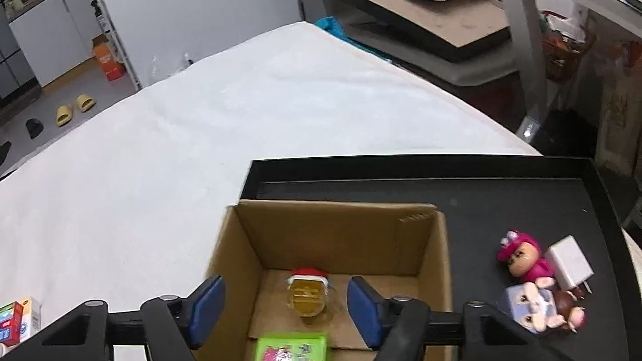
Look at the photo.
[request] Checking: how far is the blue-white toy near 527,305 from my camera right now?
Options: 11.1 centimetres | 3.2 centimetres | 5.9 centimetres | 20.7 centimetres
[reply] 20.7 centimetres
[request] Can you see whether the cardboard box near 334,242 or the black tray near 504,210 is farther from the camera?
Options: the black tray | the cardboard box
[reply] the black tray
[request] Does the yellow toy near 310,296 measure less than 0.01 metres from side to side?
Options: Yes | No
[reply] No
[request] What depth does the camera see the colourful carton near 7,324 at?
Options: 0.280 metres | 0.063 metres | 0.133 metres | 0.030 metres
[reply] 0.280 metres
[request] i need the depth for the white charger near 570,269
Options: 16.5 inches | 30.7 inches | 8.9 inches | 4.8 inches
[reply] 8.9 inches
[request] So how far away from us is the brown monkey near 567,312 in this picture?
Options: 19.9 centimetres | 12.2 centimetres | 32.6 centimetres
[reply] 19.9 centimetres
